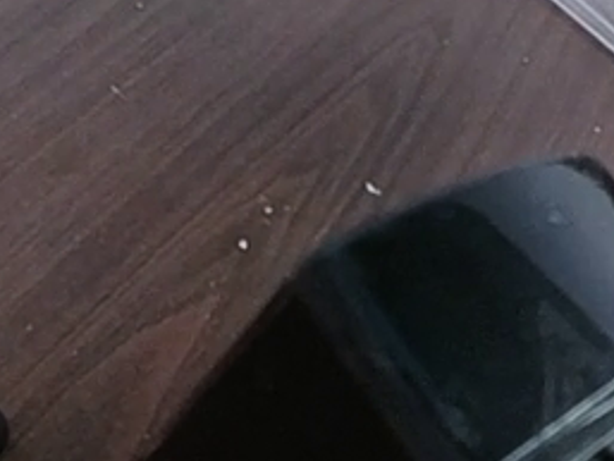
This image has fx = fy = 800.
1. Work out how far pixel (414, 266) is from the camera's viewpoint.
Approx. 6.6 centimetres
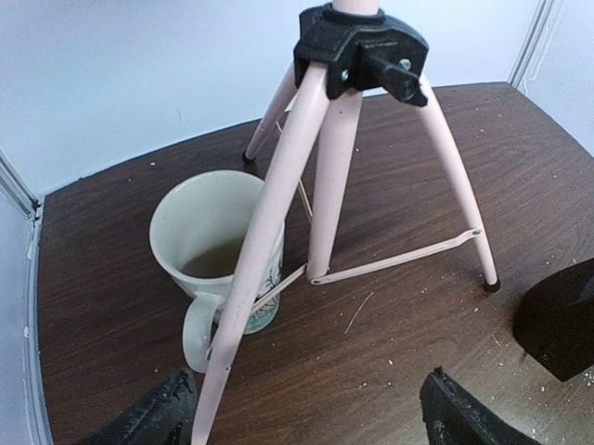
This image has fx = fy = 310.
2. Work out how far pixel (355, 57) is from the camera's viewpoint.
Approx. 10.3 centimetres
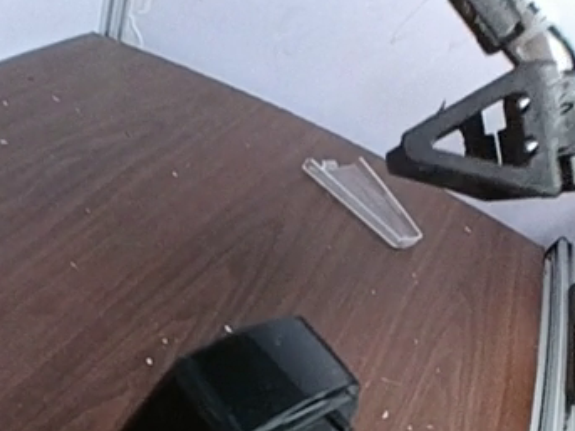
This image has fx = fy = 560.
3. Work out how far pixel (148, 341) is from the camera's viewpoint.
Approx. 36.0 centimetres
